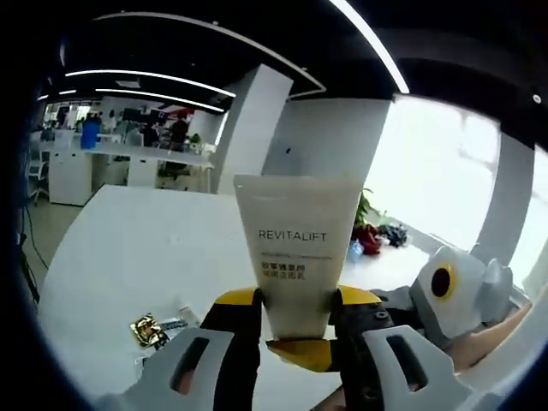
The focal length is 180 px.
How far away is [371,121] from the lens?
2219 millimetres

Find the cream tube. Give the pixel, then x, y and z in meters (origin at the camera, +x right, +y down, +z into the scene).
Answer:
[297, 248], at (0.003, 0.018, 0.084)

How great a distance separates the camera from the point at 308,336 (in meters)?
0.109

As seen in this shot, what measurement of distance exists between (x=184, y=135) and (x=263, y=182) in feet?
13.556

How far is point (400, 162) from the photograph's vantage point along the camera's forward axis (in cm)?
198.5

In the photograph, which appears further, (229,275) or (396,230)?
(396,230)

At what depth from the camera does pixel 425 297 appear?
0.106 meters

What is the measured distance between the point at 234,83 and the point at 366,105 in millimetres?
3095

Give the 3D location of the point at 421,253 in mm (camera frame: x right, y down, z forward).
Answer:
(1211, 399, 1344)

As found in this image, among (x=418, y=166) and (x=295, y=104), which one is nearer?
(x=418, y=166)

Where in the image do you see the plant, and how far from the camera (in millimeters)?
(366, 210), 998 millimeters

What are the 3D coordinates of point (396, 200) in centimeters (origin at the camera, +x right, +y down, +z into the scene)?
(132.5, -13.1, 204.2)

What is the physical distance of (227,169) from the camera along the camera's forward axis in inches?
103.83

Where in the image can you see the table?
(137, 248)

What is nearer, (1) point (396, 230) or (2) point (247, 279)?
(2) point (247, 279)

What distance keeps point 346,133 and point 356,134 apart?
178 millimetres

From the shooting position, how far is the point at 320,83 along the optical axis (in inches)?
99.91

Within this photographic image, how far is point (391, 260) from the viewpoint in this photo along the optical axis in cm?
96.3

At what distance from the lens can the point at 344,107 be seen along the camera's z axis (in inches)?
99.06

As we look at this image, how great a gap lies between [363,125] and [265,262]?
2.777 metres
